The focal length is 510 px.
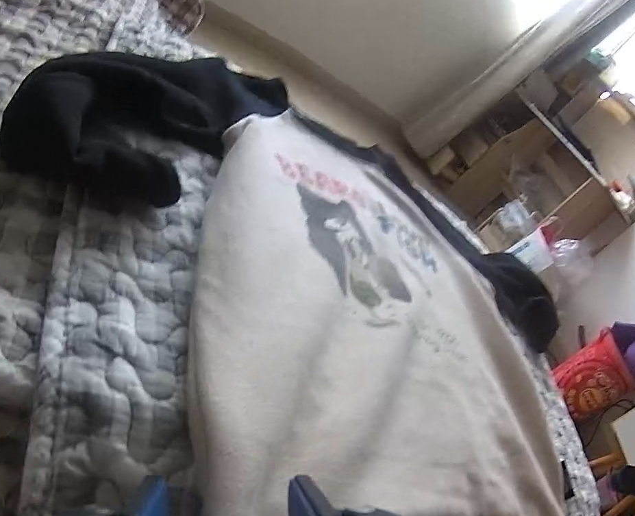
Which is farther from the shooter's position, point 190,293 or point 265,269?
point 265,269

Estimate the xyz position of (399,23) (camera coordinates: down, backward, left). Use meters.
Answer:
(-1.214, -2.434, -0.454)

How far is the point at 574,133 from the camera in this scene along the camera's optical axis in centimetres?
245.1

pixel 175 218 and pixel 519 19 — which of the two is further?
pixel 519 19

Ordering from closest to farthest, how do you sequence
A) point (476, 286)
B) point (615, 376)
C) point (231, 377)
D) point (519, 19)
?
point (231, 377) < point (476, 286) < point (615, 376) < point (519, 19)

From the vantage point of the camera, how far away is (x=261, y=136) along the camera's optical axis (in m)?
0.388

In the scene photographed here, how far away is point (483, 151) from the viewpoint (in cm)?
263.2

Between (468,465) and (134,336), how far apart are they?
0.222m

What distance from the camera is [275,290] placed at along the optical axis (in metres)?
0.274

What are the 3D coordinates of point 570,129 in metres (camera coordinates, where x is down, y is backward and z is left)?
(-0.731, -2.443, -1.349)

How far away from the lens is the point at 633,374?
1.695 metres

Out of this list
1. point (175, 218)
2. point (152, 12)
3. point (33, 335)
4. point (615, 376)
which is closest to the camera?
point (33, 335)

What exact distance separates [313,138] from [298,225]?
0.197 m

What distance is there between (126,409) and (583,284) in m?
2.291

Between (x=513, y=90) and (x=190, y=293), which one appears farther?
(x=513, y=90)

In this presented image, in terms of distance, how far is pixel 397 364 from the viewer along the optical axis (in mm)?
321

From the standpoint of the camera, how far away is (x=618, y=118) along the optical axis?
2.426 meters

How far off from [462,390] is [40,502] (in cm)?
30.6

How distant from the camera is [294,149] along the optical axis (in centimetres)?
44.5

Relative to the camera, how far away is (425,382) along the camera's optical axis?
0.335 metres

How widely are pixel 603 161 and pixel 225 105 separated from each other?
8.529 ft

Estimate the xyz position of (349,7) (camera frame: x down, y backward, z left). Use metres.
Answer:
(-1.255, -2.344, -0.205)

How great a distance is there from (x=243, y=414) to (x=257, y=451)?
0.66 inches
